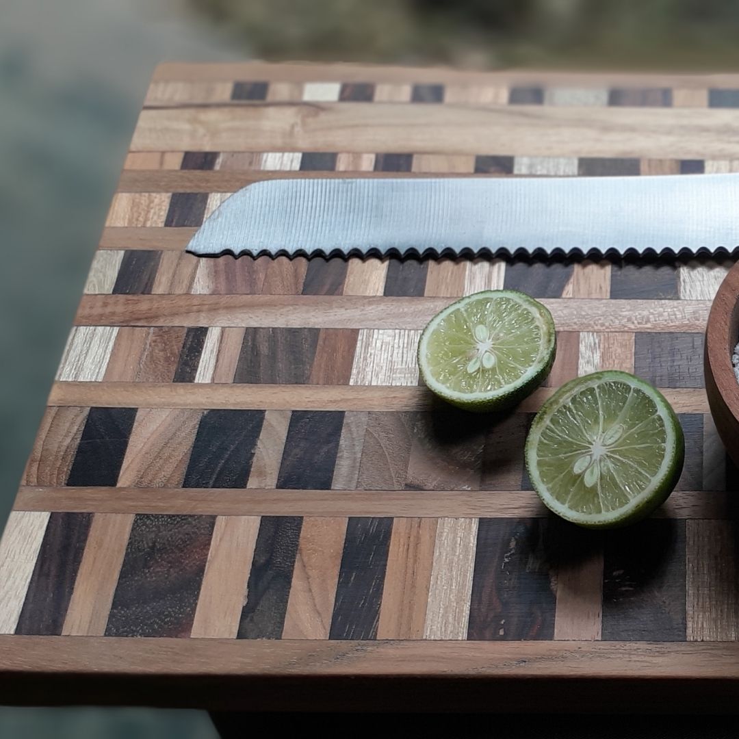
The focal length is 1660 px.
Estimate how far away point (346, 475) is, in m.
0.504
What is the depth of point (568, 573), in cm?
47.6
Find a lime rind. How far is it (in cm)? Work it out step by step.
Location: (583, 462)
Edge pixels: (525, 450), (683, 454)
Apparent size = √((683 − 525)² + (454 − 450)²) = 158 px
True size ≈ 4.5 cm
Depth = focal length × true size ÷ apparent size = 1660 × 4.5 ÷ 158 = 47.3 cm
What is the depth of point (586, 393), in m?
0.486
